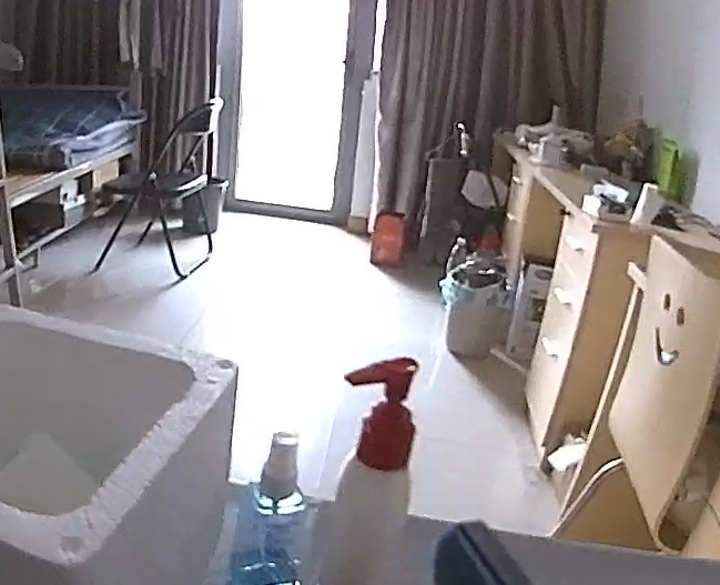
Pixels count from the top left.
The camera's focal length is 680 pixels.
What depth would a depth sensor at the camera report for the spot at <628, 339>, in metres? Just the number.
1.42
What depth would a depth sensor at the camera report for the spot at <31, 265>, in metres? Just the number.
2.75
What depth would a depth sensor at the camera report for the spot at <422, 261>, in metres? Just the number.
3.58
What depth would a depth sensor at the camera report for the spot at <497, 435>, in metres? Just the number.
2.13
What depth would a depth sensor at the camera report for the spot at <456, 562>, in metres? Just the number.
0.10
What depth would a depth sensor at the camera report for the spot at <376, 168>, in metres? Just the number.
3.70
